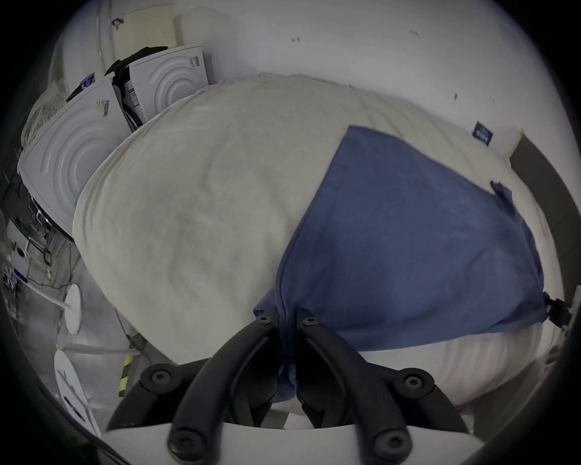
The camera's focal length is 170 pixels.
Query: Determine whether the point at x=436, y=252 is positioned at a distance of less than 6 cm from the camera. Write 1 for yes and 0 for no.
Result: 0
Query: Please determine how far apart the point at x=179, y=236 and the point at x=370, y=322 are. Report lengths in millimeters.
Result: roughly 213 mm
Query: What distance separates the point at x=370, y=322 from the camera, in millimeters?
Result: roughly 127 mm
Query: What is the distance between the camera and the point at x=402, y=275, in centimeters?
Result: roughly 14.4 cm
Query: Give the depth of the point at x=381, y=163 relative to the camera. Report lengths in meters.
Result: roughly 0.229 m
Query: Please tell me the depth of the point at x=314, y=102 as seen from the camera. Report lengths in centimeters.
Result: roughly 38.0 cm
